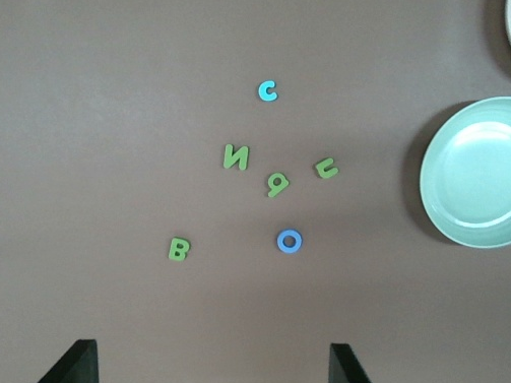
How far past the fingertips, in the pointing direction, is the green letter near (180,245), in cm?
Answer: 38.3 centimeters
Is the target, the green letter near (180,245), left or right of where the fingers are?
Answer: Left
